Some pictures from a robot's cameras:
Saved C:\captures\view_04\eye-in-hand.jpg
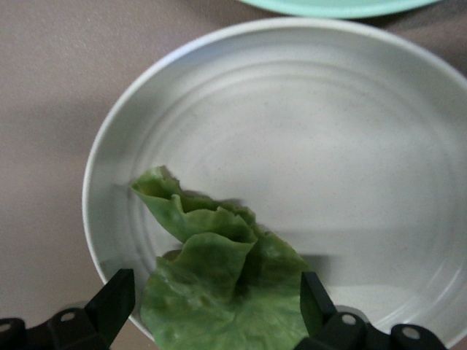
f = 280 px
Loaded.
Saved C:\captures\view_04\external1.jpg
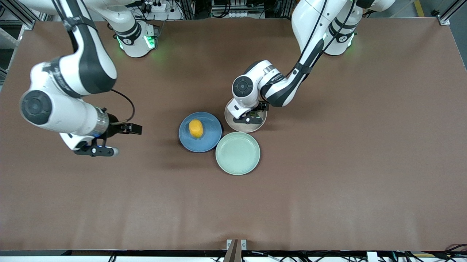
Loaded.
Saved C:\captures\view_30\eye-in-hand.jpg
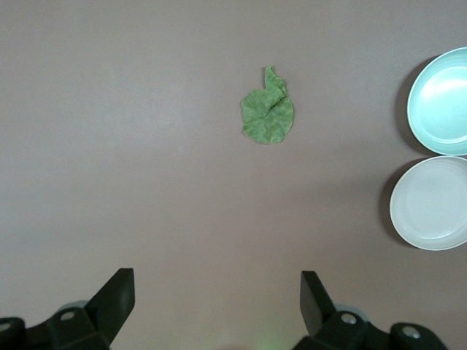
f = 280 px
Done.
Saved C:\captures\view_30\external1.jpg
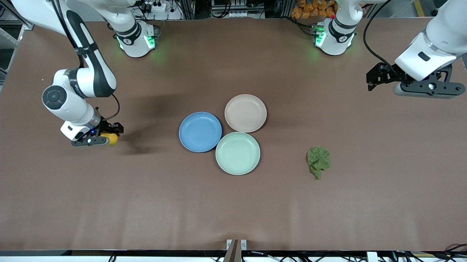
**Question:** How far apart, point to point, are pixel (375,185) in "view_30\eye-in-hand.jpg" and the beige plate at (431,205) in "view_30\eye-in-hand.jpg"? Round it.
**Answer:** Approximately 0.12 m.

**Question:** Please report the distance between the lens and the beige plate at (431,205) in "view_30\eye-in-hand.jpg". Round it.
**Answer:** Depth: 0.58 m.

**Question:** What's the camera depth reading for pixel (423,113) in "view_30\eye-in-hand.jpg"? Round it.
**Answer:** That's 0.55 m.

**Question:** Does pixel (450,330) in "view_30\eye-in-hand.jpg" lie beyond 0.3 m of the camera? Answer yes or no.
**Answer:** Yes

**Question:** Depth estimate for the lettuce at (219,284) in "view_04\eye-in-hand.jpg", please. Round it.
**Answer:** Approximately 0.15 m.

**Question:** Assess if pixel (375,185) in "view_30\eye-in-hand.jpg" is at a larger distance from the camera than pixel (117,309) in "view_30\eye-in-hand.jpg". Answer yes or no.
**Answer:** Yes

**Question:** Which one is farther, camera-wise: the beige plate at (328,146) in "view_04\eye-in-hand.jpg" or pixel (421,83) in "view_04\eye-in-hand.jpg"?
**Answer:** The beige plate at (328,146) in "view_04\eye-in-hand.jpg" is farther.

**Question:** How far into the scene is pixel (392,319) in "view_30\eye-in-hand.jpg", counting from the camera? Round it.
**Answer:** 0.64 m.

